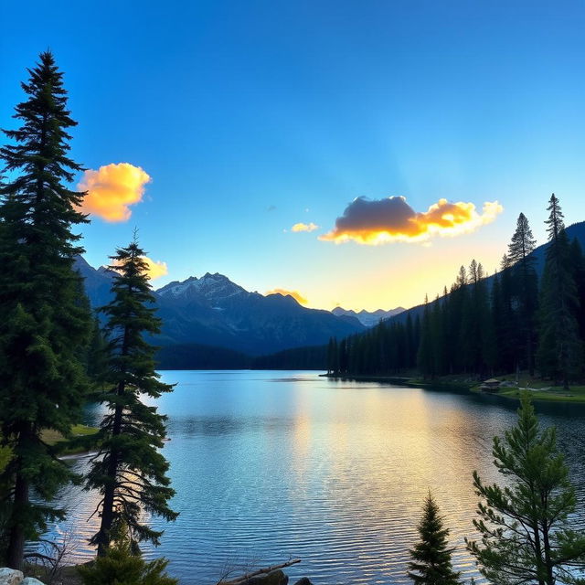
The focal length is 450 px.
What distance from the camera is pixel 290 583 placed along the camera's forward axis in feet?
62.4

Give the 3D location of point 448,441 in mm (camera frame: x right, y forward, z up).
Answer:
(16891, 48969, -16098)

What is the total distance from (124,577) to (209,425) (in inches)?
2327

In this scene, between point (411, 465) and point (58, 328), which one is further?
point (411, 465)

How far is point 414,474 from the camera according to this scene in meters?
36.7

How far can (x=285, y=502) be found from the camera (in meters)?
30.2

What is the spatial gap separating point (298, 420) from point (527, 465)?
189ft

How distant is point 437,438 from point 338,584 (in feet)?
116

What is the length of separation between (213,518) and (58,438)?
89.7ft

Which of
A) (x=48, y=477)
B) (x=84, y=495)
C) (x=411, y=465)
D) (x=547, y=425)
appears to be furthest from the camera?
(x=547, y=425)

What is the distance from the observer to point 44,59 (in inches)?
806

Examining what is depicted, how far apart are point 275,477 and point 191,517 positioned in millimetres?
10175

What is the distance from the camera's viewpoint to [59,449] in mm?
19141

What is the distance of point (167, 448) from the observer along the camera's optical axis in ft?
161

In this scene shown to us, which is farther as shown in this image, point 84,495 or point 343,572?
point 84,495

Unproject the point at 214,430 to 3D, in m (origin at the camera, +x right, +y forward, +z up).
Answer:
(-10.73, 62.06, -18.90)

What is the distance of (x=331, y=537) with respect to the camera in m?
24.1

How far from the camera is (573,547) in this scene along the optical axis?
43.1 ft

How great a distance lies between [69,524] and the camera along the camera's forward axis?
89.4 feet

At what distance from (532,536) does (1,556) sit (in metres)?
24.8

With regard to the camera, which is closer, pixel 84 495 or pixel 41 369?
pixel 41 369

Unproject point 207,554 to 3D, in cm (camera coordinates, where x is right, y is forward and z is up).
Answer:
(-424, 2267, -1314)

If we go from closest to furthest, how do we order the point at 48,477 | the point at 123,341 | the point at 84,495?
the point at 48,477
the point at 123,341
the point at 84,495
